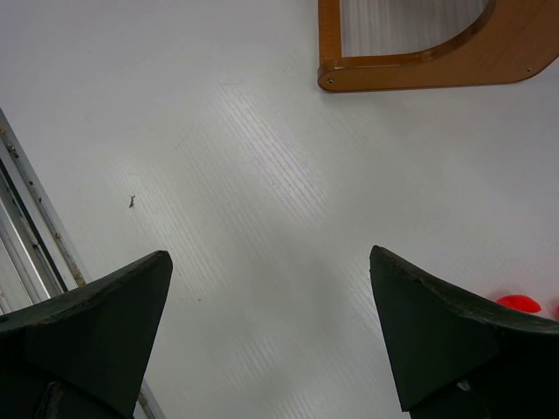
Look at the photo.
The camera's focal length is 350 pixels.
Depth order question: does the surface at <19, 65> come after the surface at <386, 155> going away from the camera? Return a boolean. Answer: True
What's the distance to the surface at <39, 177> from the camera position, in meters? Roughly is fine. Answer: Approx. 0.35 metres
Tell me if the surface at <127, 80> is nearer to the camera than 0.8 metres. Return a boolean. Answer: True
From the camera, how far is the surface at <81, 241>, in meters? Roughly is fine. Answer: Approx. 0.33 metres
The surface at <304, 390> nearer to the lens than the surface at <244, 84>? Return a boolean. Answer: True
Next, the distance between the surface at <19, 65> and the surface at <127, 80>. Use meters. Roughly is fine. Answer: Approx. 0.13 metres
